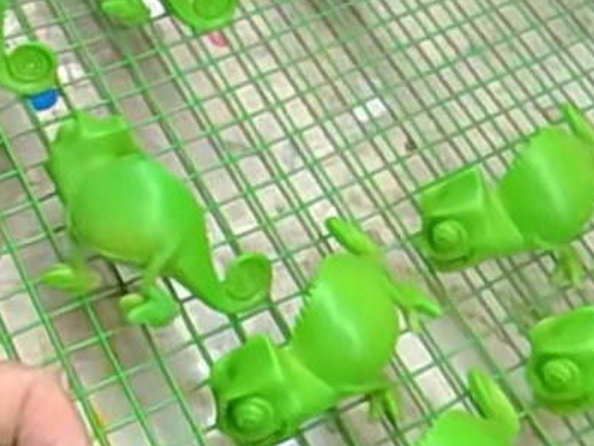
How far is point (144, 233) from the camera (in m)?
0.386
